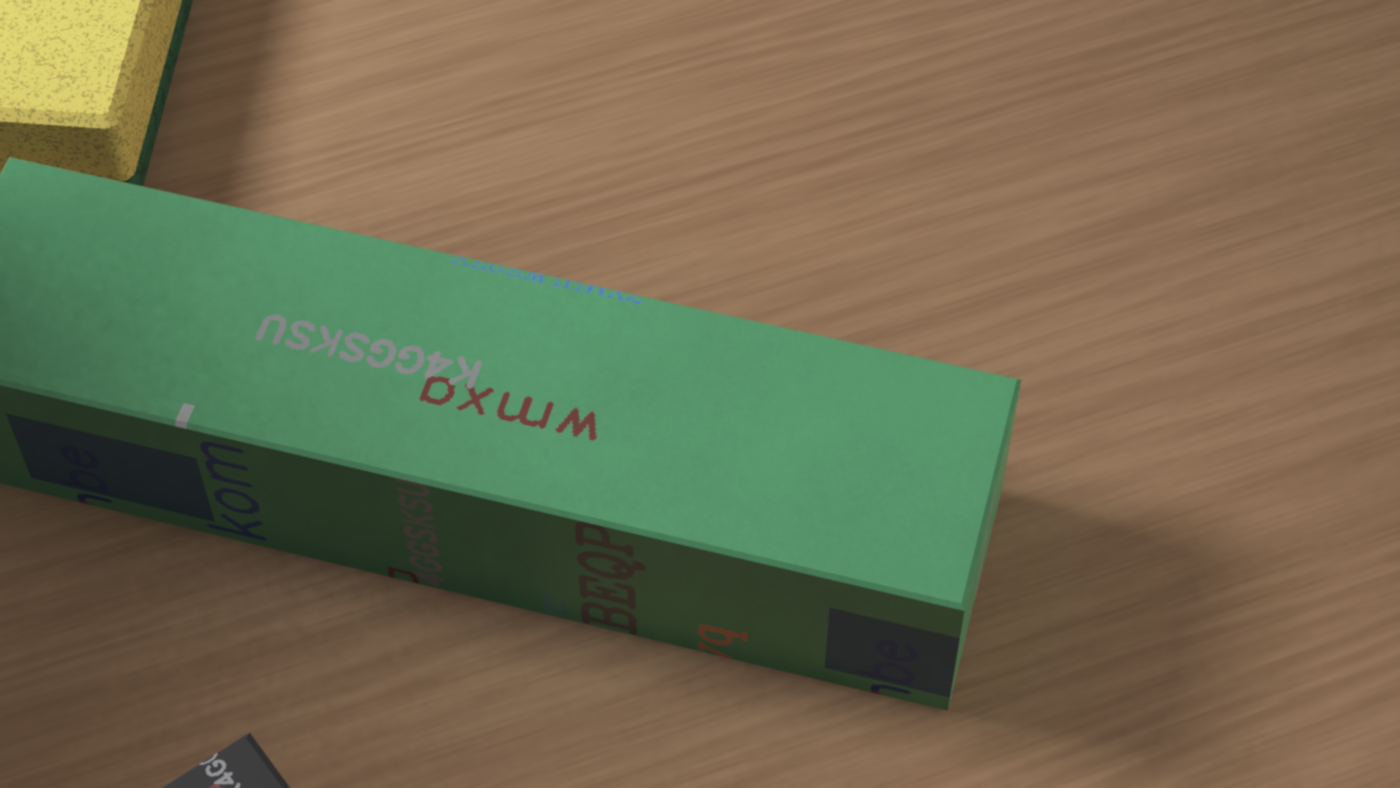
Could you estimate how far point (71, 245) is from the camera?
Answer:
Point (71, 245) sits 481 mm from the camera.
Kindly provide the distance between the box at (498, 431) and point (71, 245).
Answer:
The box at (498, 431) and point (71, 245) sit about 90 mm from each other.
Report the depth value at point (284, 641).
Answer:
In this image, the depth of point (284, 641) is roughly 477 mm.
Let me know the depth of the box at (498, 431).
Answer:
The camera sees the box at (498, 431) at a depth of 458 mm.
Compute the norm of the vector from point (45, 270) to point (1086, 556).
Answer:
Measured point to point, point (45, 270) and point (1086, 556) are 199 mm apart.
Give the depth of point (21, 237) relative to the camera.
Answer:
The z-distance from the camera to point (21, 237) is 482 mm.
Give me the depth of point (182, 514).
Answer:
Measured from the camera, point (182, 514) is 486 mm away.
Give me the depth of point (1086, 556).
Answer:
The camera sees point (1086, 556) at a depth of 487 mm.
